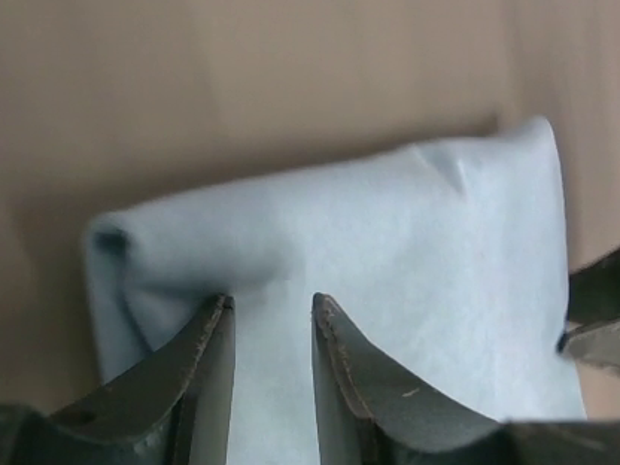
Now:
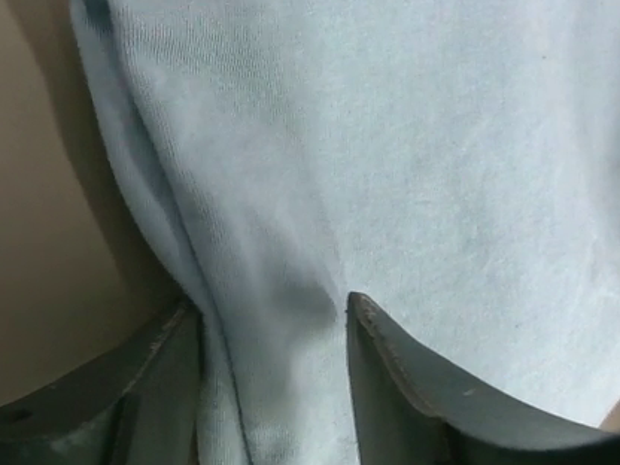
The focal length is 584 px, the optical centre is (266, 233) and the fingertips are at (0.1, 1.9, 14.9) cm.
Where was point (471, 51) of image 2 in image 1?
[420, 260]
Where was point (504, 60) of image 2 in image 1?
[448, 266]
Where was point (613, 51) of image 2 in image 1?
[537, 240]
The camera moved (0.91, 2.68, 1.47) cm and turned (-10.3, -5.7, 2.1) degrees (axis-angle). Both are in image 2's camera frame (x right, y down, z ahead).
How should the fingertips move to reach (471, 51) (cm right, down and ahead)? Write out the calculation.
In image 1: (420, 260)
Lens distortion: small
Without the rotation = (420, 260) rotated by (10.3, 5.7, -2.1) degrees = (485, 147)
Parallax in y = 147 − 51 = 96 px
Pixels from centre = 147 − 233 = -86 px
Depth = (focal length × move down − pixels from centre × move ahead) / parallax = (584 × 2.68 − (-86) × 1.47) / 96 = (1565.12 − (-126.42)) / 96 = 1691.54 / 96 = 17.6 cm
Right of the camera = (x − centre x) × depth / focal length = (471 − 266) × 17.6 / 584 = 6.2 cm
Down from the camera = (y − centre y) × depth / focal length = (51 − 233) × 17.6 / 584 = -5.5 cm
Offset = (right, down, depth) − fingertips = (6.2, -5.5, 17.6) − (0.1, 1.9, 14.9) = (6.1, -7.4, 2.7) cm
If I closed now, would that point be between the fingertips? no
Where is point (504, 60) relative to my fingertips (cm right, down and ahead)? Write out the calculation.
In image 1: (448, 266)
Lens distortion: small
Without the rotation = (448, 266) rotated by (10.3, 5.7, -2.1) degrees = (515, 152)
Parallax in y = 152 − 60 = 92 px
Pixels from centre = 152 − 233 = -81 px
Depth = (focal length × move down − pixels from centre × move ahead) / parallax = (584 × 2.68 − (-81) × 1.47) / 92 = (1565.12 − (-119.07)) / 92 = 1684.19 / 92 = 18.3 cm
Right of the camera = (x − centre x) × depth / focal length = (504 − 266) × 18.3 / 584 = 7.5 cm
Down from the camera = (y − centre y) × depth / focal length = (60 − 233) × 18.3 / 584 = -5.4 cm
Offset = (right, down, depth) − fingertips = (7.5, -5.4, 18.3) − (0.1, 1.9, 14.9) = (7.4, -7.3, 3.4) cm
If I closed now, would that point be between the fingertips? no
